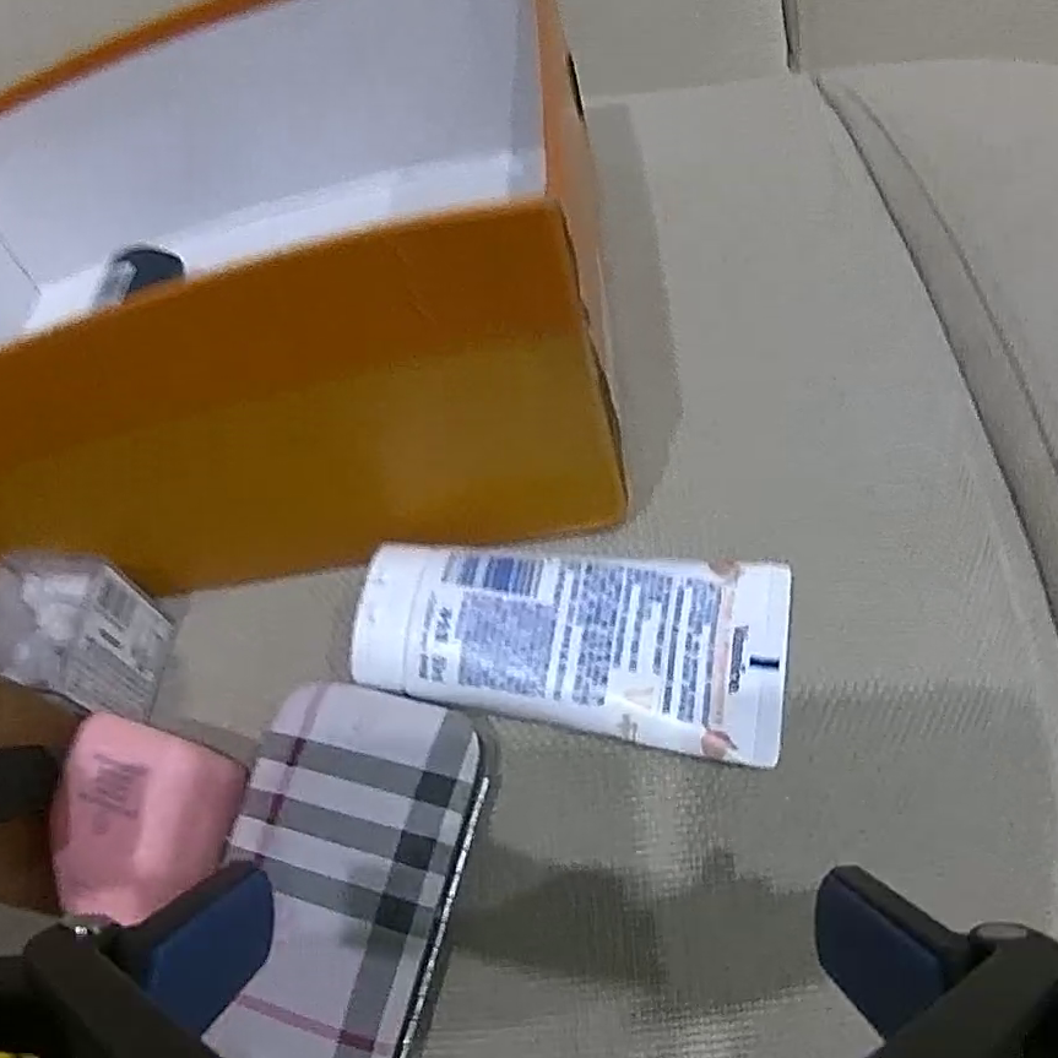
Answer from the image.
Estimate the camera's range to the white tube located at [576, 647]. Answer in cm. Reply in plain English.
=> From the viewpoint of this photo, the white tube located at [576, 647] is 23.0 cm away.
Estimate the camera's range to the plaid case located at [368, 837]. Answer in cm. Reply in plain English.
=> From the viewpoint of this photo, the plaid case located at [368, 837] is 21.5 cm away.
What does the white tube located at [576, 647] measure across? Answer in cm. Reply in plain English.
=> A gripper closing on the white tube located at [576, 647] needs an opening of about 4.5 cm.
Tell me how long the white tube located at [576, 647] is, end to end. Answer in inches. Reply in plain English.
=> Taking its longest dimension, the white tube located at [576, 647] measures about 4.5 in.
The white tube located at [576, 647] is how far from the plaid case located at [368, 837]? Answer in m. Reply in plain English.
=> The actual distance between the plaid case located at [368, 837] and the white tube located at [576, 647] is close to 0.069 m.
